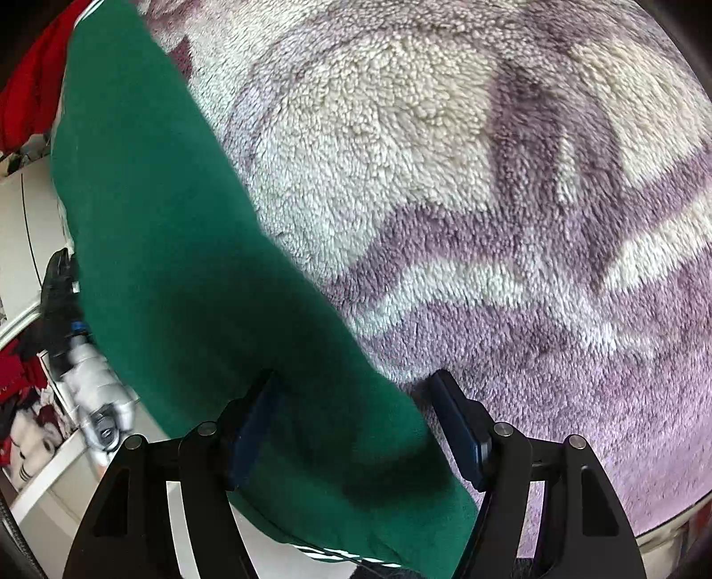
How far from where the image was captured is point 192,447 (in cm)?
6.1

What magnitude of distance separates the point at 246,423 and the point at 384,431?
64 mm

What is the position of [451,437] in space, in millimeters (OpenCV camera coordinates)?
(35, 48, 84)

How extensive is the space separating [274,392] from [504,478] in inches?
3.56

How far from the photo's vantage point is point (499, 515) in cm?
3.9

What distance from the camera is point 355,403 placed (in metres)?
0.12

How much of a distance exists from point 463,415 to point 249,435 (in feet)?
0.23

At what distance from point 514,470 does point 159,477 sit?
10.3 cm

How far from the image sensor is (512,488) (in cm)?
4.6

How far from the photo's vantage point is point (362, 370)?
0.374 feet

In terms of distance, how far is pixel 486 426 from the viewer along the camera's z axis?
0.07 metres

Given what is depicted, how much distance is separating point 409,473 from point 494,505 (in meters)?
0.08

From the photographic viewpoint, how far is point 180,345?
0.409 ft

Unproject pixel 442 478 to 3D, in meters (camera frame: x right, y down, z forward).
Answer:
(0.045, 0.088, 0.112)

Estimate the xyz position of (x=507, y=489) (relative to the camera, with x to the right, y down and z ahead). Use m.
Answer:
(0.036, 0.044, 0.046)

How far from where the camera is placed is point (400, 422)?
11.4cm

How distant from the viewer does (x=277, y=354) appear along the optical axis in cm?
11.5
